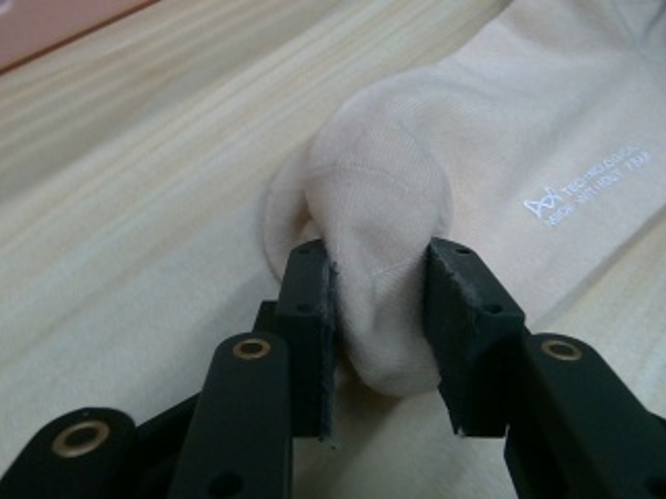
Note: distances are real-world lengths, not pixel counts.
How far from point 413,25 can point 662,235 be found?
107mm

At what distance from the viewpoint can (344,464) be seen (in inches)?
3.98

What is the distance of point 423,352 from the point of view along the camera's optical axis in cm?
9.2

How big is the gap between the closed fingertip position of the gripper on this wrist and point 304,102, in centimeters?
6.4

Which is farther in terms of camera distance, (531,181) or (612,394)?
(531,181)

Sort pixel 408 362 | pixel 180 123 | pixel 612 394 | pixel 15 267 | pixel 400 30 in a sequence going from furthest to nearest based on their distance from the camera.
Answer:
1. pixel 400 30
2. pixel 180 123
3. pixel 15 267
4. pixel 408 362
5. pixel 612 394

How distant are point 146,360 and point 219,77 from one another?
0.089 meters

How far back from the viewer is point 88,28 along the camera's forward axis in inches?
5.64

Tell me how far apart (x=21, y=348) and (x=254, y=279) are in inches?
2.20

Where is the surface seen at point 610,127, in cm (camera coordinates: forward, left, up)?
(13.8, -8.6, 3.8)

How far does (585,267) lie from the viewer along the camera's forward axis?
11.5 cm

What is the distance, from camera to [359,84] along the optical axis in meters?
0.148

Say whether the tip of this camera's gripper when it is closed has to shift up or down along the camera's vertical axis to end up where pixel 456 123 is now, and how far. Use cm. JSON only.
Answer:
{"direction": "up", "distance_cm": 4.3}

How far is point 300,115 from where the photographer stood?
140 mm

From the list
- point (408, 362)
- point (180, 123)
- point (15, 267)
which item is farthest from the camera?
point (180, 123)

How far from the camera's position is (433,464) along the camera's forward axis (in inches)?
4.04

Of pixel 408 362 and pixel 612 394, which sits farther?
pixel 408 362

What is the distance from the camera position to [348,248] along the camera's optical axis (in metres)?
0.096

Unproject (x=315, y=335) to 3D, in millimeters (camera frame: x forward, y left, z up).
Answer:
(72, 3, -14)

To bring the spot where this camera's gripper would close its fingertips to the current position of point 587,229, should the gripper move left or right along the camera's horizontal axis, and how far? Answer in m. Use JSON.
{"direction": "right", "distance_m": 0.055}

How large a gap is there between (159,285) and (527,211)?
0.096 meters

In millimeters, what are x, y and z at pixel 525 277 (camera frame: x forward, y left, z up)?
(105, -45, -7)

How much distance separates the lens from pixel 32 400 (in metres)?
0.101

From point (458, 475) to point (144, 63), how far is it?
148 mm

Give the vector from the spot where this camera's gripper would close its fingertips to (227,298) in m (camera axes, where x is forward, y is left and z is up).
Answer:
(0.001, 0.038, -0.005)

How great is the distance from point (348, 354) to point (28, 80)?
0.421 feet

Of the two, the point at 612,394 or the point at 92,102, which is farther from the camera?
the point at 92,102
